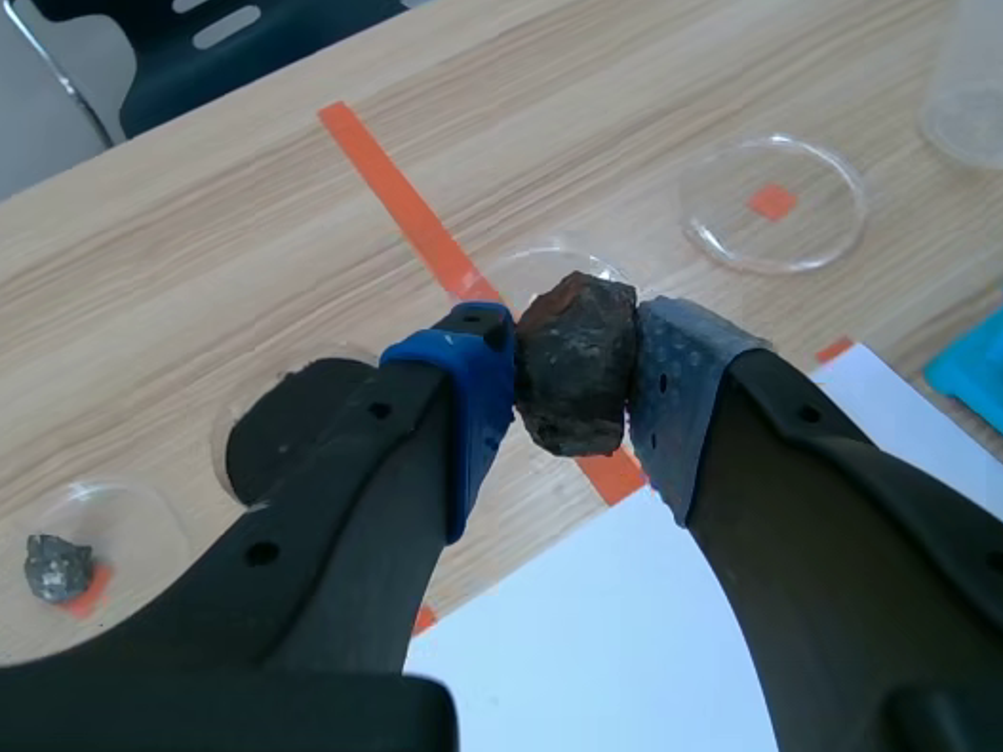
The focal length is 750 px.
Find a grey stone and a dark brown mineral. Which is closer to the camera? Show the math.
Grey stone: pixel (63, 566), depth ≈ 30.5 cm
Dark brown mineral: pixel (579, 364), depth ≈ 13.5 cm
Depths: 13.5 < 30.5
Closer to the camera: dark brown mineral
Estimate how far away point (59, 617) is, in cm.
31.0
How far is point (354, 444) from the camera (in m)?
0.09
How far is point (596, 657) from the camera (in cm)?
27.4
